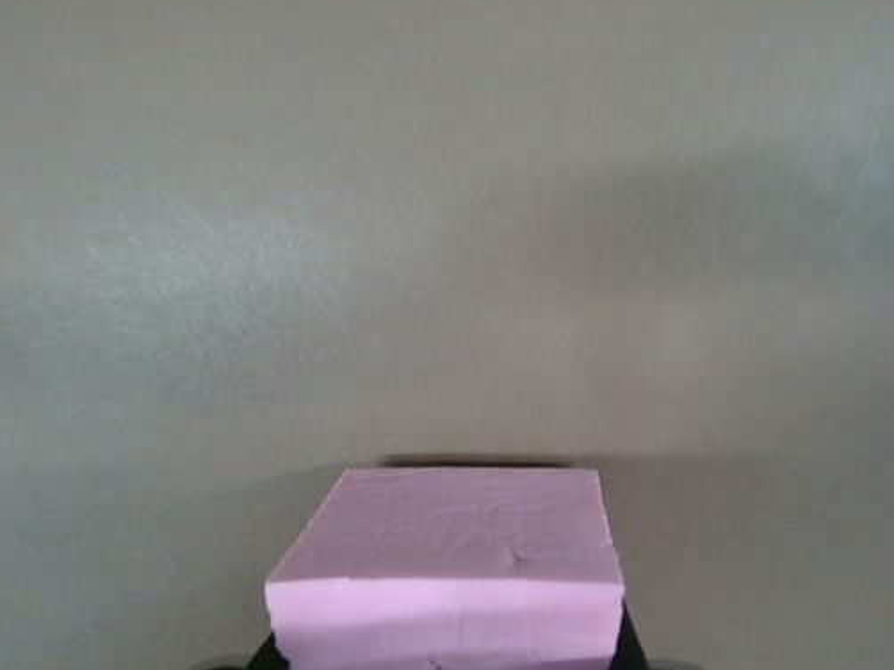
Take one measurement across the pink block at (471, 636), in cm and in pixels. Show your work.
Actual span ≈ 6.1 cm
Edges: (276, 636), (615, 636)
Span in the image = 615 - 276 = 339 px
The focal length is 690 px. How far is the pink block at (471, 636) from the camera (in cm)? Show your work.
Distance from the camera = focal length * actual span / span in the image = 690 * 6.1 / 339 = 12.4 cm
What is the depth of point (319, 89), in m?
0.170
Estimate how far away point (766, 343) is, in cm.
17.6
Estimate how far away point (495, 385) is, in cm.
18.2
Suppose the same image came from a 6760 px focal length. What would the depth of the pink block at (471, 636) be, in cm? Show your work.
Distance from the camera = focal length * actual span / span in the image = 6760 * 6.1 / 339 = 121.6 cm
